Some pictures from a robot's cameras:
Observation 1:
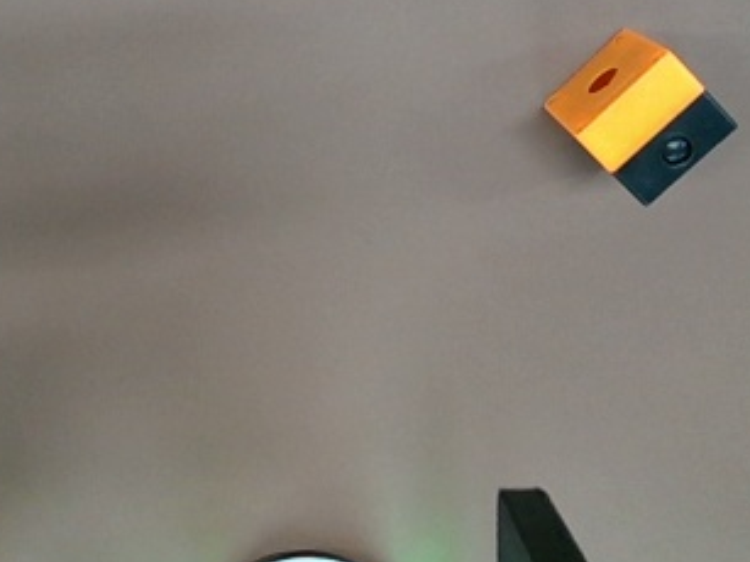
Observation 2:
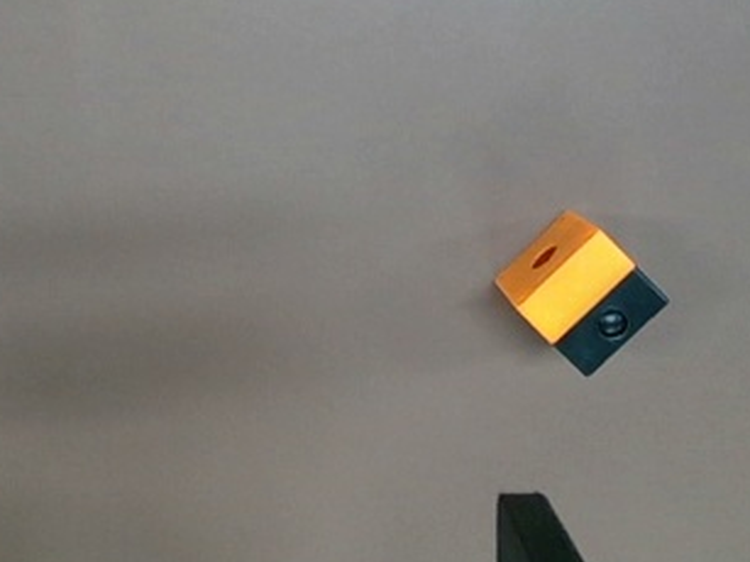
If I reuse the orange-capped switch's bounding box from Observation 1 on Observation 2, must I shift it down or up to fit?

Down.

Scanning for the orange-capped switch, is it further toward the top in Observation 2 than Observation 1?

No.

